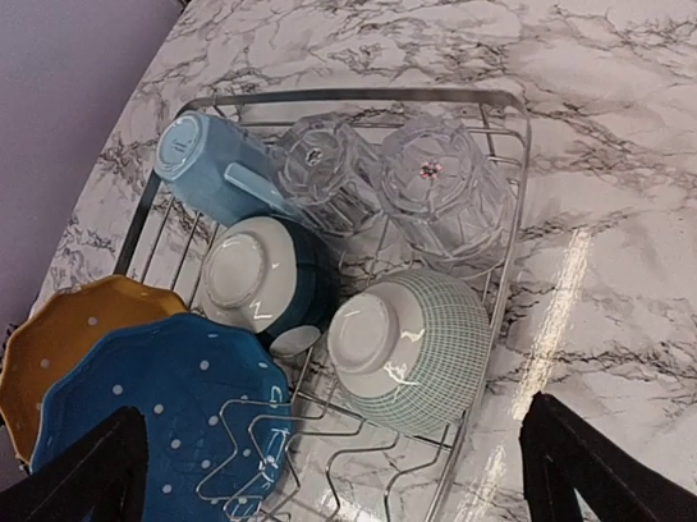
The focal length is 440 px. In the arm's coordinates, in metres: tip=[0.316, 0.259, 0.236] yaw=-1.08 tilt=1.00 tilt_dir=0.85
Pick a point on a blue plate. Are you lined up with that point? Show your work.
Blue plate: at (177, 367)
Going straight down, the gripper lands at: (486, 411)
Error right in the picture ≈ -0.175 m
Error up in the picture ≈ 0.033 m
Picture right, in the arm's axes = (cos(yaw), sin(yaw)) = (cos(-1.08), sin(-1.08)) = (0.471, -0.882)
Picture up, in the arm's axes = (-sin(yaw), cos(yaw)) = (0.882, 0.471)
Move = error right × picture right + error up × picture up = -0.175 × (0.471, -0.882) + 0.033 × (0.882, 0.471) = (-0.053, 0.170) m
Target = tip + move = (0.316, 0.259) + (-0.053, 0.170) = (0.263, 0.429) m
Distance to move = √((-0.053)² + 0.170²) = 0.178 m
Lined up (within 0.02 m)? 0.178 ≥ 0.02, so no
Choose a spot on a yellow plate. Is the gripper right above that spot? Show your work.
Yellow plate: at (49, 343)
Going straight down, the gripper lands at: (486, 411)
Error right in the picture ≈ -0.277 m
Error up in the picture ≈ 0.040 m
Picture right, in the arm's axes = (cos(yaw), sin(yaw)) = (cos(-1.08), sin(-1.08)) = (0.471, -0.882)
Picture up, in the arm's axes = (-sin(yaw), cos(yaw)) = (0.882, 0.471)
Move = error right × picture right + error up × picture up = -0.277 × (0.471, -0.882) + 0.040 × (0.882, 0.471) = (-0.095, 0.263) m
Target = tip + move = (0.316, 0.259) + (-0.095, 0.263) = (0.221, 0.522) m
Distance to move = √((-0.095)² + 0.263²) = 0.280 m
Lined up (within 0.02 m)? 0.280 ≥ 0.02, so no
